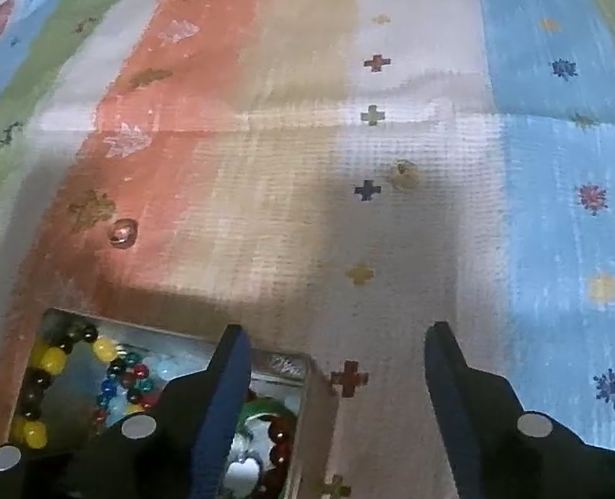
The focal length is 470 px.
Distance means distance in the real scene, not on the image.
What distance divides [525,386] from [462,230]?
0.094 m

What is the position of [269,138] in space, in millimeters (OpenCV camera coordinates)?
(-26, -75, 313)

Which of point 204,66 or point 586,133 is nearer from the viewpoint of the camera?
point 586,133

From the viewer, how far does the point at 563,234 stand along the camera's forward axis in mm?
240

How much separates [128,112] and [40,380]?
231 mm

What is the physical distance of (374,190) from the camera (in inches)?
10.98

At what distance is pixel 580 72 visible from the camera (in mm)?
289

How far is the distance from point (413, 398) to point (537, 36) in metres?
0.290

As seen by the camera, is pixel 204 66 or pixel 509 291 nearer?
pixel 509 291

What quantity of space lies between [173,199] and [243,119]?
7.7cm

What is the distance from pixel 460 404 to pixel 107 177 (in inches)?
12.05

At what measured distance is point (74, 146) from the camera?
343 mm

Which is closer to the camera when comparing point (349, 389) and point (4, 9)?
point (349, 389)

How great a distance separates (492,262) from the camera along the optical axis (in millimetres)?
243

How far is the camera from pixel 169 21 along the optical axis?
1.322 feet

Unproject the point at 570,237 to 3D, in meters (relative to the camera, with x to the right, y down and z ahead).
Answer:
(0.149, -0.005, 0.238)

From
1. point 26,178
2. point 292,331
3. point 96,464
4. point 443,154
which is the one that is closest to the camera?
point 96,464

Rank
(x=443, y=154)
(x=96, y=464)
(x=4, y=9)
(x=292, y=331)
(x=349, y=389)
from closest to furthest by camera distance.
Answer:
(x=96, y=464) < (x=349, y=389) < (x=292, y=331) < (x=443, y=154) < (x=4, y=9)

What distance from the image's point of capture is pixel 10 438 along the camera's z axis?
0.589ft

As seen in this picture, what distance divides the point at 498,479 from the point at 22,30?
2.163ft

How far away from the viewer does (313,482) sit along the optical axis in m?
0.186

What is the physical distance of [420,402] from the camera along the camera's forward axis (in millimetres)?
217

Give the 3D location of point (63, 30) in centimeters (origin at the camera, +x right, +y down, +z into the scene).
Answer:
(-28.4, -24.4, 44.5)
